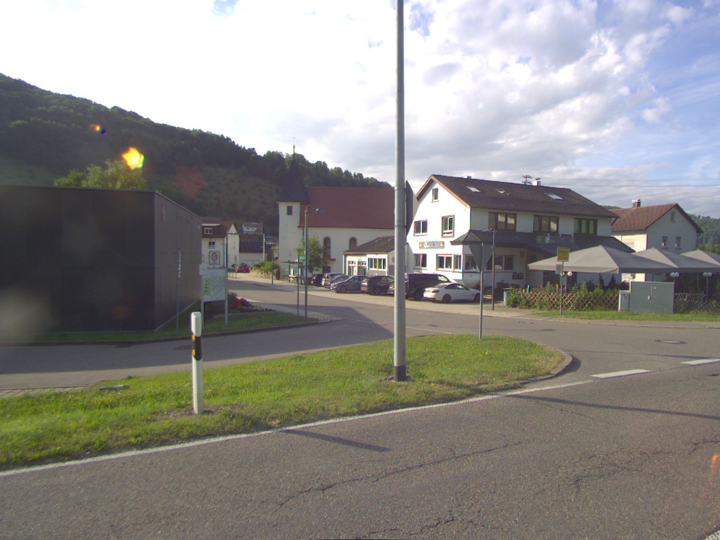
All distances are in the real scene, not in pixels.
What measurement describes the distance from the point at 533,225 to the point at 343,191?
3676 cm

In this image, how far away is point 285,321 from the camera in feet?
59.5

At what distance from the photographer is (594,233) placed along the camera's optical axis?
4041cm

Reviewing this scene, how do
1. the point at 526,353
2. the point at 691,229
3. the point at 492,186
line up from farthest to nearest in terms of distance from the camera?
the point at 691,229, the point at 492,186, the point at 526,353

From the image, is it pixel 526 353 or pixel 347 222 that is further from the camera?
pixel 347 222

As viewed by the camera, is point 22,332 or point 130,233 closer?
point 22,332

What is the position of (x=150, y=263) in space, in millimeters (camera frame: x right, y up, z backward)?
(-8803, 284, -18673)

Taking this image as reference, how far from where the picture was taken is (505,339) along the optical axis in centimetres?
1075

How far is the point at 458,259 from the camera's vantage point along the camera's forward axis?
3390 cm

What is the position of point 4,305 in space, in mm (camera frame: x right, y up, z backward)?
(-14015, -1340, -17553)

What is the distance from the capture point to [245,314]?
2069cm

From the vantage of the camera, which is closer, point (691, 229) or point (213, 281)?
point (213, 281)

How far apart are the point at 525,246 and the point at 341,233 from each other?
3443 centimetres

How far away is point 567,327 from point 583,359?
7150 mm

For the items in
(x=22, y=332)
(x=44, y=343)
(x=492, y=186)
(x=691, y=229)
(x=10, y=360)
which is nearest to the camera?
(x=10, y=360)

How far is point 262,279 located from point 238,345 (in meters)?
39.7

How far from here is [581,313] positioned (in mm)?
21130

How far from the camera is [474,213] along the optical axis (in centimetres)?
3508

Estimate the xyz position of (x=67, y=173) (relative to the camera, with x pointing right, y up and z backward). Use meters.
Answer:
(-39.40, 12.58, -60.06)

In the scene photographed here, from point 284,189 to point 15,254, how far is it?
2103 inches

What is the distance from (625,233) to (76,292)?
5099 cm

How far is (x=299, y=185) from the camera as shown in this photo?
69719mm

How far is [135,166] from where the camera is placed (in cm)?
5577
